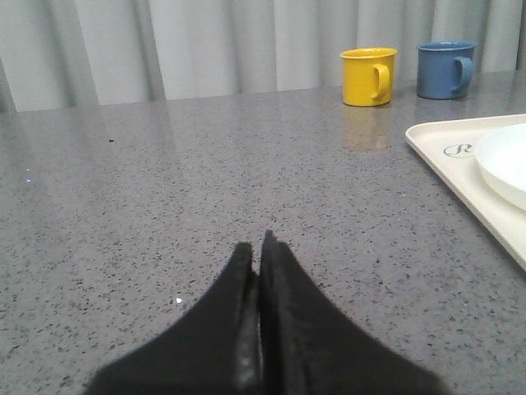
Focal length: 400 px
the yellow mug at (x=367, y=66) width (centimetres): 6.8
